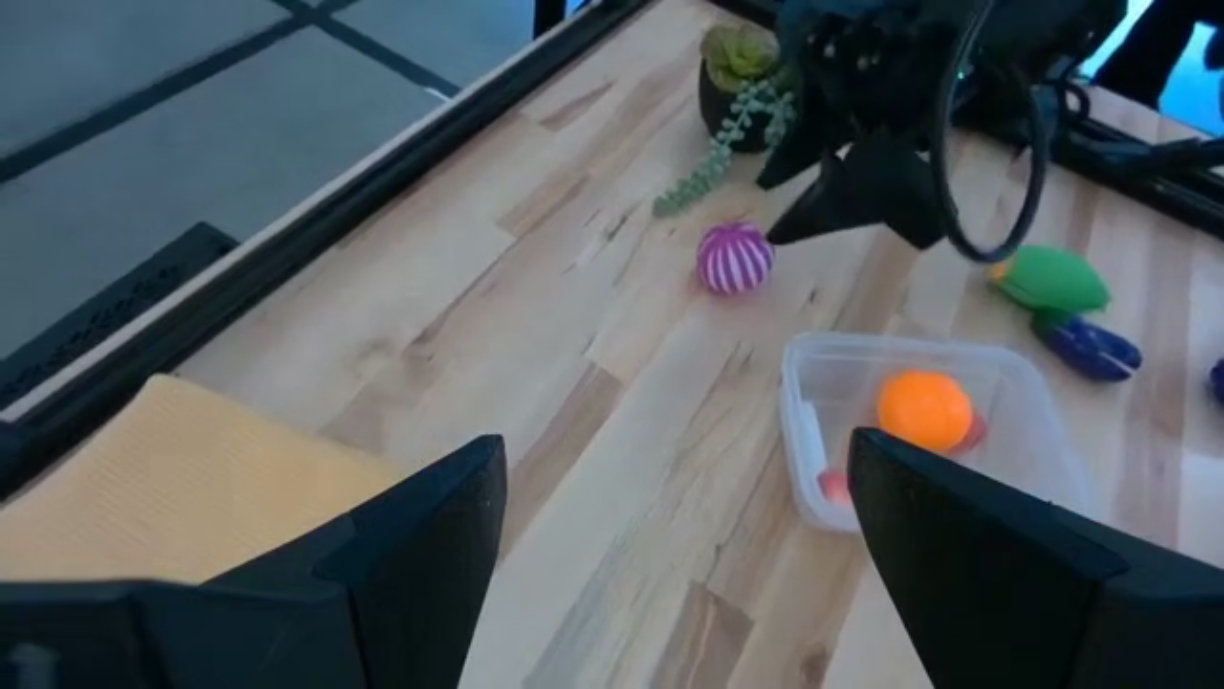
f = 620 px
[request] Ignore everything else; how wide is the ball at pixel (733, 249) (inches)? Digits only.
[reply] 2
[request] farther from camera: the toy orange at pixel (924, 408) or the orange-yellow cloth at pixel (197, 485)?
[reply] toy orange
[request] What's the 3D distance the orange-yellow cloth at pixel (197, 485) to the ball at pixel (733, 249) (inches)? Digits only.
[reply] 13
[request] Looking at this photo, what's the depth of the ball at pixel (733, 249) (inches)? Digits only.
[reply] 17
